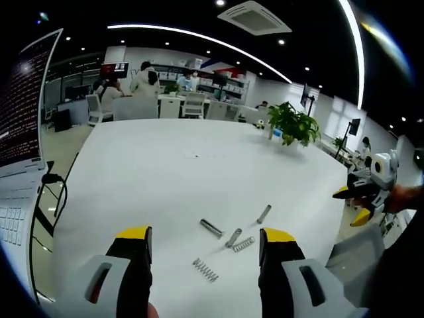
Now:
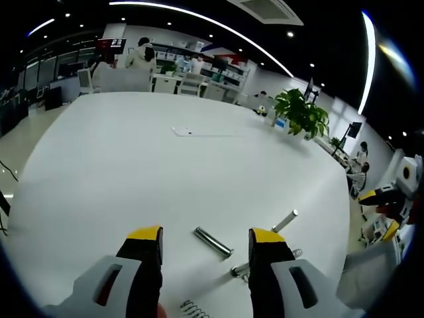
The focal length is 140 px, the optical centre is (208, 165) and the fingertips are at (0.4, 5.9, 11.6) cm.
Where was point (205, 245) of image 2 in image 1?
[207, 230]
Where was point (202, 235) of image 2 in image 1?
[205, 224]
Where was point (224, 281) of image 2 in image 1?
[220, 250]
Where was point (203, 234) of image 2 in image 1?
[206, 222]
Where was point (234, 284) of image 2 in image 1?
[227, 252]
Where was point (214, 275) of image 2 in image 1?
[214, 246]
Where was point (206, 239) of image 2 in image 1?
[208, 226]
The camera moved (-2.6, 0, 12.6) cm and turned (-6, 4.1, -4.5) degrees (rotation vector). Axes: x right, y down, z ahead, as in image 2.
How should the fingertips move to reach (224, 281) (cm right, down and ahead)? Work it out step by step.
Same point in image 1: (220, 250)
Lens distortion: too large to triangulate
Depth by eye ≈ 13.0 cm
Right of the camera ≈ 2.0 cm
Down from the camera ≈ 14.5 cm
Offset = (right, down, depth) - fingertips = (2.0, 14.5, 13.0) - (0.4, 5.9, 11.6) = (1.6, 8.6, 1.4) cm
Would the fingertips close on that exact spot? no
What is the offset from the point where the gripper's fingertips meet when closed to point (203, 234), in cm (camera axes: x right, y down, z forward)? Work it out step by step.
Same point in image 1: (206, 222)
Lens distortion: small
With the camera's turn undone = (206, 222) rotated by (6, -4.1, 4.5) degrees = (192, 205)
Parallax in y = 205 - 234 = -29 px
Pixels from centre = 205 - 165 = 40 px
Depth = (focal length · move down - pixels from centre · move ahead) / parallax = (140 · 0 - 40 · 12.6) / (-29) = (0 - 504) / (-29) = -504 / (-29) = 17.4 cm
Right of the camera ≈ -0.8 cm
Down from the camera ≈ 9.4 cm
Offset = (right, down, depth) - fingertips = (-0.8, 9.4, 17.4) - (0.4, 5.9, 11.6) = (-1.2, 3.5, 5.8) cm
Would the fingertips close on that exact spot? no
